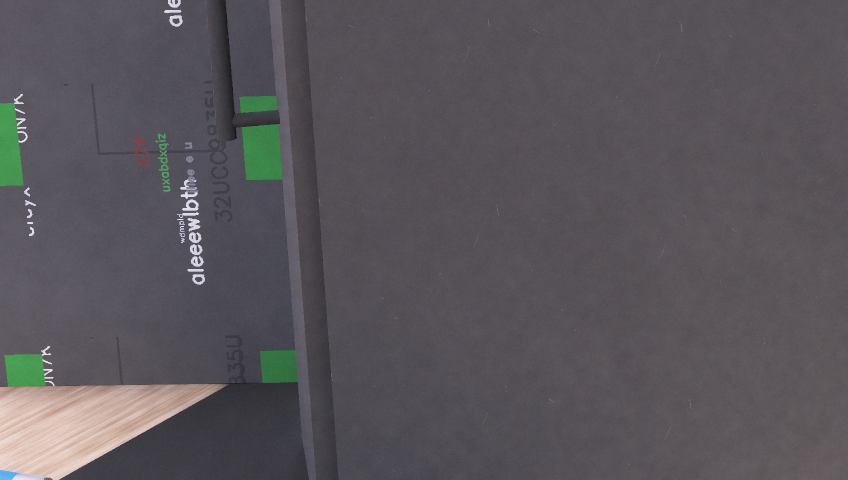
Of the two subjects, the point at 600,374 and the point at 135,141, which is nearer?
the point at 600,374

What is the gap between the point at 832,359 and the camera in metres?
1.18

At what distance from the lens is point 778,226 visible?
1.17 metres

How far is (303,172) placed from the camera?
4.095ft

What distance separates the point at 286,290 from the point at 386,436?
28.5cm

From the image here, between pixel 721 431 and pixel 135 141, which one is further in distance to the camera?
pixel 135 141

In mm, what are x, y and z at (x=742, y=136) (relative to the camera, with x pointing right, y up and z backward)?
(149, 49, -1159)

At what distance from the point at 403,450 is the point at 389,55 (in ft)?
0.69

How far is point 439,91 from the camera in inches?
47.43

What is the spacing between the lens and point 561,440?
4.072ft

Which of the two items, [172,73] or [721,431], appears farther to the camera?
[172,73]

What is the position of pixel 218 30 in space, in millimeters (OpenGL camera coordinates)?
(-112, 114, -1351)

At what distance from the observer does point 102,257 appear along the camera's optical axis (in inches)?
60.97

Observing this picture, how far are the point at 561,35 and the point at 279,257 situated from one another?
40.8 centimetres

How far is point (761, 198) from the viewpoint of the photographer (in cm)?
116.6

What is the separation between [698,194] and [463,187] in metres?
0.12

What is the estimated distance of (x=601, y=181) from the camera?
1.19m

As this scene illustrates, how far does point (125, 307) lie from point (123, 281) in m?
0.02

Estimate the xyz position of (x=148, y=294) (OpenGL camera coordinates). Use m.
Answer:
(-0.173, -0.034, -1.553)

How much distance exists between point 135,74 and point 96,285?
0.14m

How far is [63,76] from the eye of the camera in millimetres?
1514
